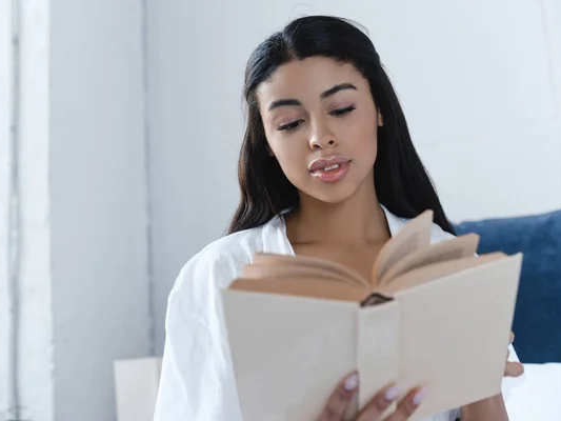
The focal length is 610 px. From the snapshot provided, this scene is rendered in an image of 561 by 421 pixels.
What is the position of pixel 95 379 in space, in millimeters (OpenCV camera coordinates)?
(-574, 524, 1894)

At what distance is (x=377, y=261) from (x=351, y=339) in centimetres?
9

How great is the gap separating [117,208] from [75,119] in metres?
0.33

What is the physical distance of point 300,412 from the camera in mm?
691

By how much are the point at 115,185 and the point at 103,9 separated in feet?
2.02

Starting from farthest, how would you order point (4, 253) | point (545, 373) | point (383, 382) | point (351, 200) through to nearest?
point (4, 253) → point (545, 373) → point (351, 200) → point (383, 382)

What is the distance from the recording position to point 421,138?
1.64 meters

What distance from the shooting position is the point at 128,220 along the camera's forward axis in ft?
6.96

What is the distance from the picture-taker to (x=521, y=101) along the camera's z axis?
4.93ft

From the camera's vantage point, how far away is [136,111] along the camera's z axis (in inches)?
87.2

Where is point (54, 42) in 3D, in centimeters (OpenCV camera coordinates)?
(-70, -52, 188)

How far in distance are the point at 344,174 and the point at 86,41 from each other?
1407 mm

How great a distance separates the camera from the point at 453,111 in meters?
1.60

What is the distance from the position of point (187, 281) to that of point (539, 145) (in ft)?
3.09

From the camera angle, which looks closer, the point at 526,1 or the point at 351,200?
the point at 351,200

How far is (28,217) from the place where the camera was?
1.82 meters

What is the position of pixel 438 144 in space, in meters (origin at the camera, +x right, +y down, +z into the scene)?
(0.41, -0.17, 1.61)

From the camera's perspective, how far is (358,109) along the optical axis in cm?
95

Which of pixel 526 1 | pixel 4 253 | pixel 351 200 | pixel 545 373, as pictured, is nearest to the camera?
pixel 351 200

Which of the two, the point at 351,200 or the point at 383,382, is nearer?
the point at 383,382

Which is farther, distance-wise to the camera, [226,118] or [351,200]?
[226,118]

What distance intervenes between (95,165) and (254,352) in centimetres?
151

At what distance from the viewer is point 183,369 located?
0.94 metres
